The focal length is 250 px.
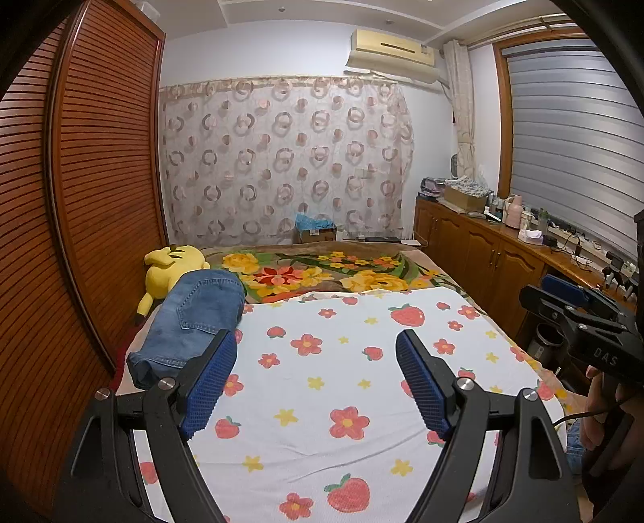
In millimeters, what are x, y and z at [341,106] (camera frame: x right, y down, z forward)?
(224, -1418, 1787)

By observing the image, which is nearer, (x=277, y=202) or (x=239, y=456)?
(x=239, y=456)

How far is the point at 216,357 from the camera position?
90mm

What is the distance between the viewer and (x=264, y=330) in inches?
17.67

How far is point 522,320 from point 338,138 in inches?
77.18

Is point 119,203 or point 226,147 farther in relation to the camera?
point 226,147

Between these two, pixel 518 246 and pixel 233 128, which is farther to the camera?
pixel 233 128

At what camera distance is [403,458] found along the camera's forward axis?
0.224 metres

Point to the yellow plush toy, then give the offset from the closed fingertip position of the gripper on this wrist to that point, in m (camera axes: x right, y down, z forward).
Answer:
[169, 266], offset (-0.613, -0.057, 0.792)

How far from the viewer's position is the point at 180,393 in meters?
0.067

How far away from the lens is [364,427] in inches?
10.71

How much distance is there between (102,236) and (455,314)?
3.577ft

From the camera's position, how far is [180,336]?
330 millimetres

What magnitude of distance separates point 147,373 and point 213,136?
80.10 inches

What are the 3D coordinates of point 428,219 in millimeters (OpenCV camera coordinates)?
(1046, -477, 2104)

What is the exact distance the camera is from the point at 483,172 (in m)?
1.699

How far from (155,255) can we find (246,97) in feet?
5.076

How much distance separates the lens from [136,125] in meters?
0.744
